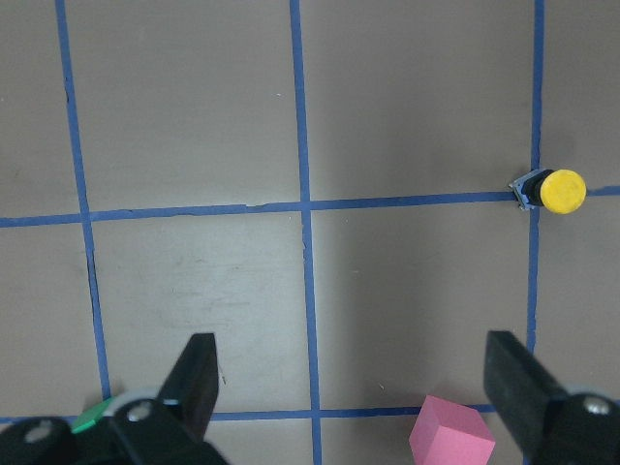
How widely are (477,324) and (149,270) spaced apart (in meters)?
0.363

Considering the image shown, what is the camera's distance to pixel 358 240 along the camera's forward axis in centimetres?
48.5

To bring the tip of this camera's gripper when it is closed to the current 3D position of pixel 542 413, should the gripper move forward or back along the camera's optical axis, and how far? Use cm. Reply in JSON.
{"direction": "back", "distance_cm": 5.1}

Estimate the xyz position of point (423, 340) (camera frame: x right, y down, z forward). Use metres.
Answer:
(0.117, 0.121, 0.499)

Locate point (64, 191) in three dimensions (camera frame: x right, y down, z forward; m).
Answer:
(-0.273, -0.043, 0.488)

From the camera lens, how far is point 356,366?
0.507 metres

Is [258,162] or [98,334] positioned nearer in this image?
[258,162]

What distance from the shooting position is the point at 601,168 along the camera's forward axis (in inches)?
18.34

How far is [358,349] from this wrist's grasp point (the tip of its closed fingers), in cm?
35.8

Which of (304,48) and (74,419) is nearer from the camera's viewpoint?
(304,48)

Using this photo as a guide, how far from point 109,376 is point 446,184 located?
1.418ft

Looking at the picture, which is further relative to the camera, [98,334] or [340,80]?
[98,334]

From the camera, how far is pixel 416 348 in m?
0.501

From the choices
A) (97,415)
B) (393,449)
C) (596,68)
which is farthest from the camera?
(393,449)

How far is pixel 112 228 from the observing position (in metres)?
0.493

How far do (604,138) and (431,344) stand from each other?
0.917ft

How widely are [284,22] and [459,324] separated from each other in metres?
0.366

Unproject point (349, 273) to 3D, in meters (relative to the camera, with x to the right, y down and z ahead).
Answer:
(0.034, 0.046, 0.491)

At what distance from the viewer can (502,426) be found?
511mm

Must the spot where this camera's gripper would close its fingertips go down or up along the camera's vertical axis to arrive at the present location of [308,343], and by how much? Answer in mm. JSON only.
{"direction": "down", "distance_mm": 86}

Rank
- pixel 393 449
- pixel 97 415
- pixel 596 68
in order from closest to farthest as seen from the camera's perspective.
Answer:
pixel 596 68 → pixel 97 415 → pixel 393 449

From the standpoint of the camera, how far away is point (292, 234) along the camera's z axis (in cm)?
48.7

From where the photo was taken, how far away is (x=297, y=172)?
0.477 meters

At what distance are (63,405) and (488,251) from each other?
0.513 metres

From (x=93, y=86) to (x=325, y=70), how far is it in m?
0.241

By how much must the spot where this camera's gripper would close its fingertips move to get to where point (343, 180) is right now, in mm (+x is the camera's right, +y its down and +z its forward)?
(16, -92, 317)

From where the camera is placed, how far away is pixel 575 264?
48.1 centimetres
